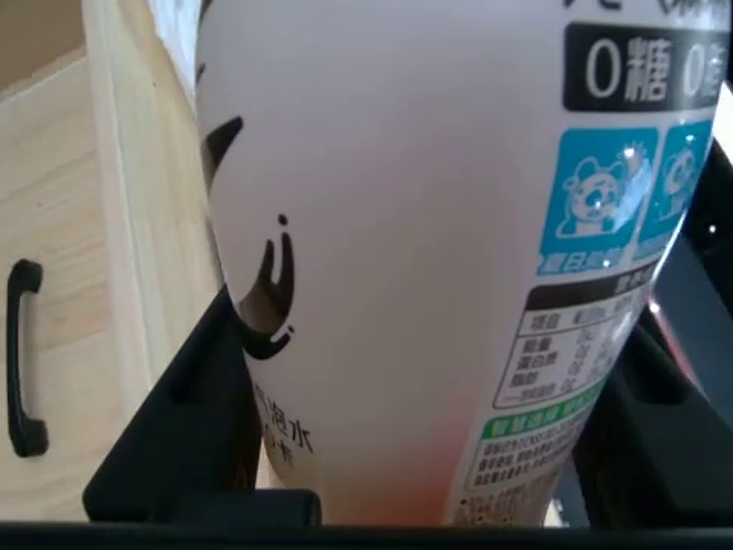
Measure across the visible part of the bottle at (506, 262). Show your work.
Physical size ≈ 5.9 cm
Edge pixels: (222, 262), (661, 262)
Size in pixels = 661 − 222 = 439 px
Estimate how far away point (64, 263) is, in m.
0.34
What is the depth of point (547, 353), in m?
0.07
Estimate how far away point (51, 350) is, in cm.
32.7
